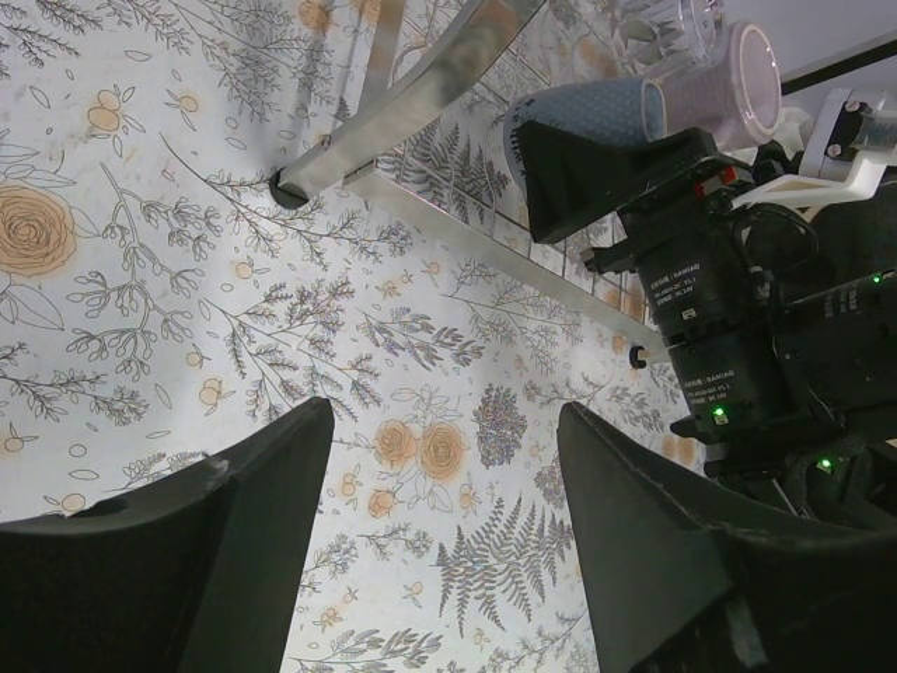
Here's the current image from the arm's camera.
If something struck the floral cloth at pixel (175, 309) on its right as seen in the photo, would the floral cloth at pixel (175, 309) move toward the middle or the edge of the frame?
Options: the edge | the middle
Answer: the edge
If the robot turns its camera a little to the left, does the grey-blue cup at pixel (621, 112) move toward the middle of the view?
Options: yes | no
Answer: no
